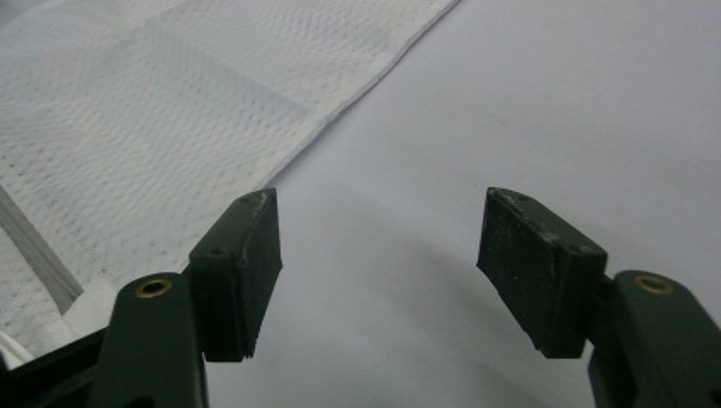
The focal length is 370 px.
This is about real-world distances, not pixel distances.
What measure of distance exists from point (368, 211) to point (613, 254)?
0.085m

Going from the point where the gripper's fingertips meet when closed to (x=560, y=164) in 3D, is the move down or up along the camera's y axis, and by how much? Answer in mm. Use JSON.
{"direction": "up", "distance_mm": 22}

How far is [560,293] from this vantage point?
0.070 m

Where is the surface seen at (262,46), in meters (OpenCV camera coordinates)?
(-0.058, -0.093, 0.219)

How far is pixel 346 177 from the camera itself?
15.8 centimetres

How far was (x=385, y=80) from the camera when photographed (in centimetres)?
18.4

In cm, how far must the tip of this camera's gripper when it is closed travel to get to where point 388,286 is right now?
2.8

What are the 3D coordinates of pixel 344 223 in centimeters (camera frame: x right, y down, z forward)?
(-0.6, 0.8, 14.7)

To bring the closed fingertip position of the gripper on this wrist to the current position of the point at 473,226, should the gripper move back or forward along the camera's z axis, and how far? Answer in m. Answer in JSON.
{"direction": "forward", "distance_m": 0.021}

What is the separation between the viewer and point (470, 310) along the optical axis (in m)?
0.119

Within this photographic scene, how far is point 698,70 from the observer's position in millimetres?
149

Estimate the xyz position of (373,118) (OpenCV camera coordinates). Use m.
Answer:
(0.006, -0.040, 0.172)

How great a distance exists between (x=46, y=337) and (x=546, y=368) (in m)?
0.184

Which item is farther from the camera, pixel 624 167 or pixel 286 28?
pixel 286 28

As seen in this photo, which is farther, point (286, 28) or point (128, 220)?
point (286, 28)

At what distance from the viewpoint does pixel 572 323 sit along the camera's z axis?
0.236 ft

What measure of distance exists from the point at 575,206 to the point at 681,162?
4.1cm

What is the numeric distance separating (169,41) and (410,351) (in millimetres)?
245

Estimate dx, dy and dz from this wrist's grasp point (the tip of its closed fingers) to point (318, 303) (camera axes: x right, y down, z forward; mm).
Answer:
(-23, 29, 19)

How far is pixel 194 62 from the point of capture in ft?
0.738

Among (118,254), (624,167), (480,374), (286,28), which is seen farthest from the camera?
(286,28)

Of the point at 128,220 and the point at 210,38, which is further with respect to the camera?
the point at 210,38

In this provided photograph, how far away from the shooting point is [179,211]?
16.7 centimetres

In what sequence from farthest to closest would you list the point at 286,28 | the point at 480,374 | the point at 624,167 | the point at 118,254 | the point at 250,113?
the point at 286,28 → the point at 250,113 → the point at 118,254 → the point at 624,167 → the point at 480,374

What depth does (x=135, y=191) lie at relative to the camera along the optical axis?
7.06 inches

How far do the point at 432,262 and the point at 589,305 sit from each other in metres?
0.063

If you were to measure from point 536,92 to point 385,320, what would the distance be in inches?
4.63
